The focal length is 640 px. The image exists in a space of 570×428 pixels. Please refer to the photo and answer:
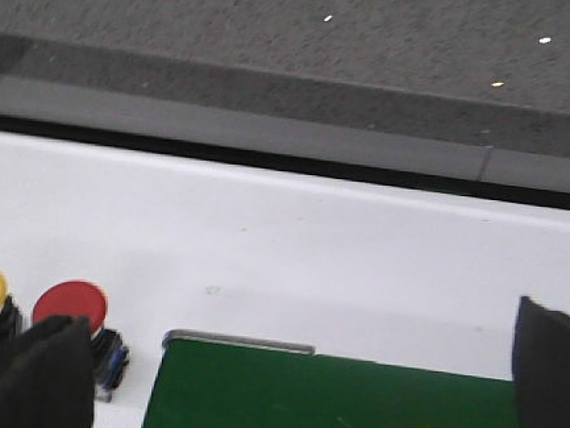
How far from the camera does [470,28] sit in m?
0.481

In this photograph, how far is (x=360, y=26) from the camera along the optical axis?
1.571 feet

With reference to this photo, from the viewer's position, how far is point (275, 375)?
328 millimetres

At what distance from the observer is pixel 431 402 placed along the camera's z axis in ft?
1.053

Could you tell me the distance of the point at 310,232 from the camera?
47.5cm

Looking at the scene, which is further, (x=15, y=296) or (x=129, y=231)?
(x=129, y=231)

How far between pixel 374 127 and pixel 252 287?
5.70 inches

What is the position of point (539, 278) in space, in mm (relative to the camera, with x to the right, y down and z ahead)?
(179, 45, 453)

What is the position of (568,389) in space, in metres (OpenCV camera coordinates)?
(0.042, 0.026, 0.096)

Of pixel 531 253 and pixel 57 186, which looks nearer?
pixel 531 253

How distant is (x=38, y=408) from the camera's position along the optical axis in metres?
0.089

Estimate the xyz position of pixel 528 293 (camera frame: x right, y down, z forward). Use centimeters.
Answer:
(16.9, 5.5, 44.5)

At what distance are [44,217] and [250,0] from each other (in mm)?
225

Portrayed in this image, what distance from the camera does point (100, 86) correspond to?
1.591ft

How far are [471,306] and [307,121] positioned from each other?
0.175 meters

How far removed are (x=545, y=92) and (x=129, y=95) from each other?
0.298 m

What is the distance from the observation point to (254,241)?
18.43 inches

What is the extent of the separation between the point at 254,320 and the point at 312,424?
0.121 metres

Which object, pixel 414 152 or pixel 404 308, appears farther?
pixel 414 152

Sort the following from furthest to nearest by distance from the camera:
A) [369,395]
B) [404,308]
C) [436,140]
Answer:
[436,140] → [404,308] → [369,395]

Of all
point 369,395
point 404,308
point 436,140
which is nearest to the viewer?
point 369,395

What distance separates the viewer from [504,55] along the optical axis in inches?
18.13

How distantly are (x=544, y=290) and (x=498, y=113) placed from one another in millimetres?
127
